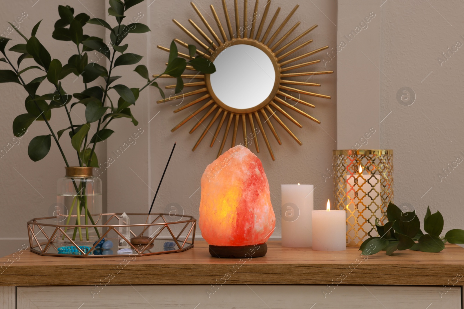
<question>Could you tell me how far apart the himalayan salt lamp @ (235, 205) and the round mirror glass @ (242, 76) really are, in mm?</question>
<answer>Straight line: 362 mm.</answer>
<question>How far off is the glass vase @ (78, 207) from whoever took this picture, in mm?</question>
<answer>About 975 mm.</answer>
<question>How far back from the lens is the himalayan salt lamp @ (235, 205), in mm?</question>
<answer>Maybe 890 mm.</answer>
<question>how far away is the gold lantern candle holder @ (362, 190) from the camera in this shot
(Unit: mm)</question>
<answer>Looks like 1015 mm.</answer>
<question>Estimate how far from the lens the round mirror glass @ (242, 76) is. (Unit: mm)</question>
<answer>I'd estimate 1153 mm.</answer>
